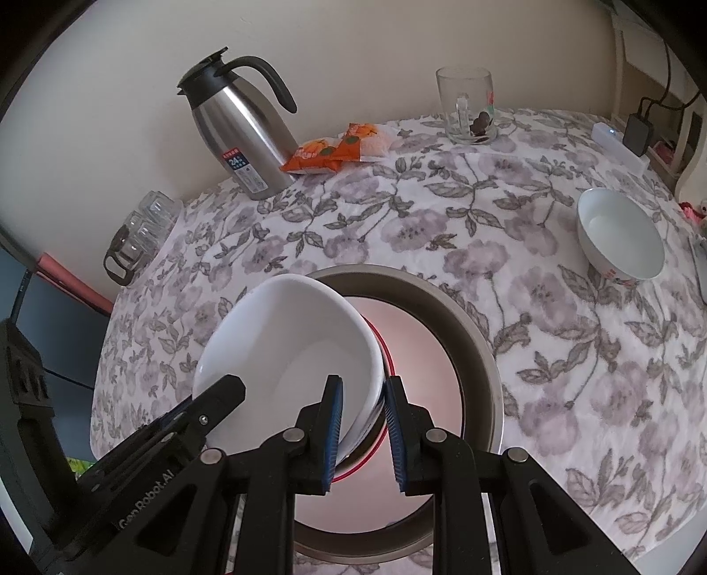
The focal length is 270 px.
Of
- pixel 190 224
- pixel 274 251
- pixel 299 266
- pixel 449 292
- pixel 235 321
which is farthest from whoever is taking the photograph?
pixel 190 224

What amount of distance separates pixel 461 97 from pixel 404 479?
0.388 m

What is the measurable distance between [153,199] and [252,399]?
617 mm

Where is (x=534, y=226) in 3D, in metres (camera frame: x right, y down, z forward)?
(0.196, -0.094, 0.245)

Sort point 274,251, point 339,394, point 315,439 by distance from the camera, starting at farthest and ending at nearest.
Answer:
point 274,251
point 339,394
point 315,439

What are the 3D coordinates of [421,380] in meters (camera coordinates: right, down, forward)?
(0.042, 0.046, 0.175)

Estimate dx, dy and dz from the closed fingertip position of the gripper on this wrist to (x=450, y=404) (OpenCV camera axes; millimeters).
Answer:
(58, 23, 30)

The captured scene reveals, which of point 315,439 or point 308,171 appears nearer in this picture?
point 315,439

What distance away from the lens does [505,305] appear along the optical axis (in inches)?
8.92

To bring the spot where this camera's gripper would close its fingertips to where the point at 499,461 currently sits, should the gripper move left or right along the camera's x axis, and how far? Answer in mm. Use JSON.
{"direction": "right", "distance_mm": 42}

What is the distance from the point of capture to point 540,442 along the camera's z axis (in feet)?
0.551

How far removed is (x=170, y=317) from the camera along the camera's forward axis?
38.8cm

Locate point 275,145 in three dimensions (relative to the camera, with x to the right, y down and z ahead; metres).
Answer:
(-0.131, -0.264, 0.360)

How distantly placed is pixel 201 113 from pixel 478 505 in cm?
48.7

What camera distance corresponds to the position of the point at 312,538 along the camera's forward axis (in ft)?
0.471

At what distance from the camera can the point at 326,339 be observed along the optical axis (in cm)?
15.9

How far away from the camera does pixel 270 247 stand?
0.362m

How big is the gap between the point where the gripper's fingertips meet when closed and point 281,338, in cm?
7.1

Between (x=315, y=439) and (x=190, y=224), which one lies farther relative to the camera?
(x=190, y=224)

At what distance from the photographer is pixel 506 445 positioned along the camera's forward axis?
0.179 m

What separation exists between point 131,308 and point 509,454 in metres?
0.722

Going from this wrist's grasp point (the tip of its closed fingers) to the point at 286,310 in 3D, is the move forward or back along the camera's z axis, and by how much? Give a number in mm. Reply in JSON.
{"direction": "forward", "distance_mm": 30}

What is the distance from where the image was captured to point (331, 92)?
38.7 cm

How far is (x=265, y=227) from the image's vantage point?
0.380m

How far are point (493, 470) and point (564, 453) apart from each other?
6.96 inches

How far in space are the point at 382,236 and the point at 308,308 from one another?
0.603 feet

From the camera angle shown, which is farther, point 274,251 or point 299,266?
point 274,251
